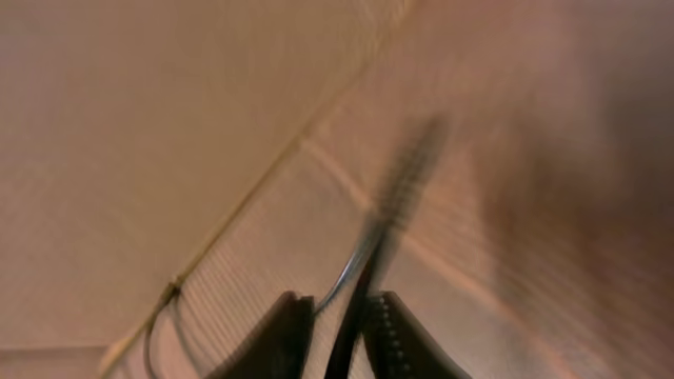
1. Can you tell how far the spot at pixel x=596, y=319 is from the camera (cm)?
Approx. 18.2 centimeters
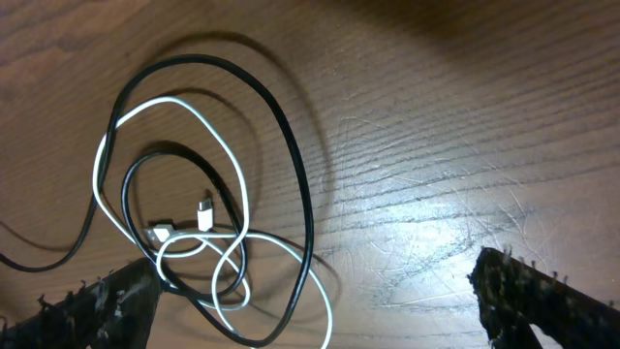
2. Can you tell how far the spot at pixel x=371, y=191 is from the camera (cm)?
Approx. 18.2 centimeters
